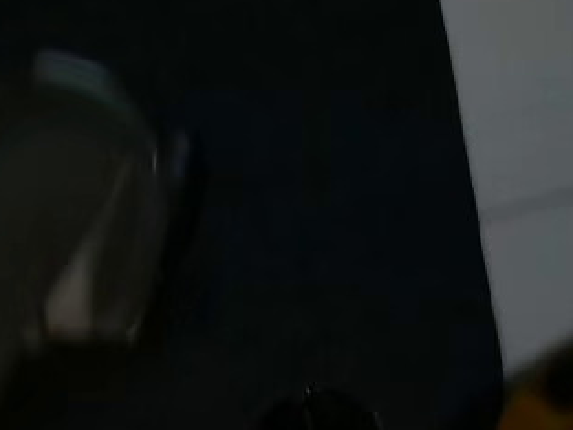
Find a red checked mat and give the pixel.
I can't answer that: there isn't a red checked mat in the photo.

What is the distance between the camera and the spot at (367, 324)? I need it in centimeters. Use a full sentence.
From where the picture was taken, the spot at (367, 324) is about 64.9 centimeters away.

